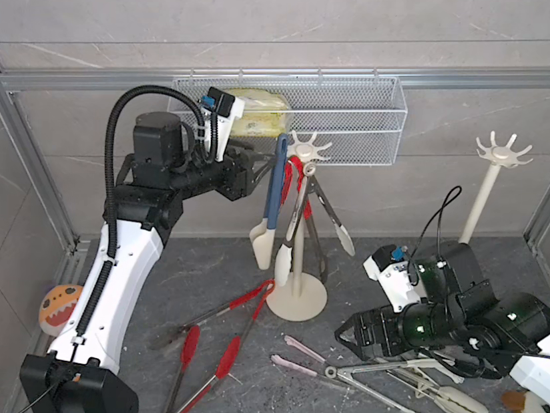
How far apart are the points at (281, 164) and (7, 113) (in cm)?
58.7
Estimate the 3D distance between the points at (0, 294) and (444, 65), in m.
0.986
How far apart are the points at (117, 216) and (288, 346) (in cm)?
54.1
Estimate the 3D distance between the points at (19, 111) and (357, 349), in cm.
84.0
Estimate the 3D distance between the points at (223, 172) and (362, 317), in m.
0.285
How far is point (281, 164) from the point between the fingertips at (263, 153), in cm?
3.7
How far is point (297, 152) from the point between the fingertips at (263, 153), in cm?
5.8
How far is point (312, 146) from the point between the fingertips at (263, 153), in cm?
9.0
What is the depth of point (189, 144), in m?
0.650
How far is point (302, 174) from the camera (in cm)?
78.3
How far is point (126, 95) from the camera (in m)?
0.590
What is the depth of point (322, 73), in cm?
92.5
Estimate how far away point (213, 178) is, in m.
0.694
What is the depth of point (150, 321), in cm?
107.2
